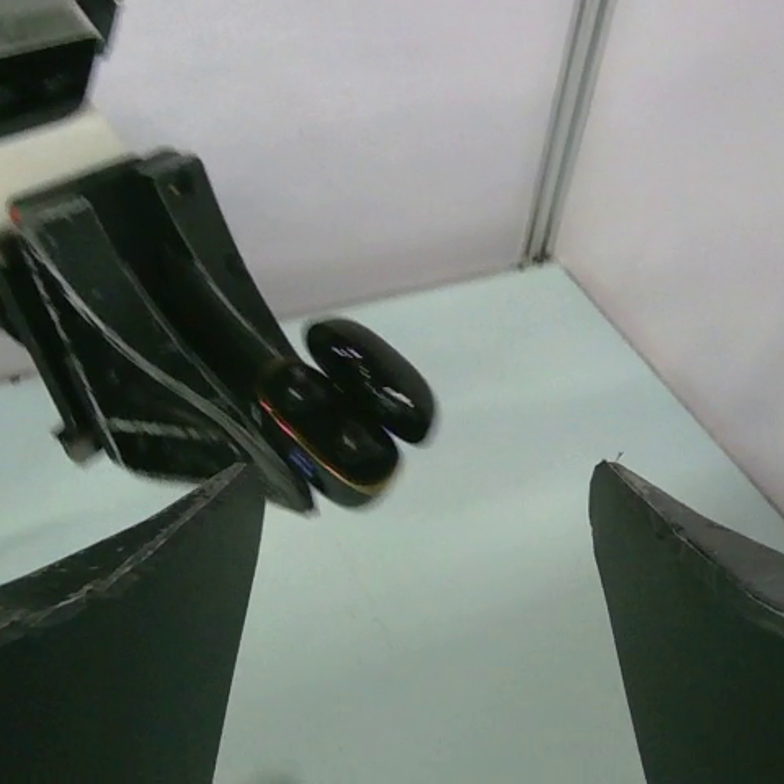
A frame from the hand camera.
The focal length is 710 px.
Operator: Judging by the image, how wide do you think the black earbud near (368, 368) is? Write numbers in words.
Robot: two centimetres
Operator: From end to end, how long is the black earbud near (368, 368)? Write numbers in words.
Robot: five centimetres
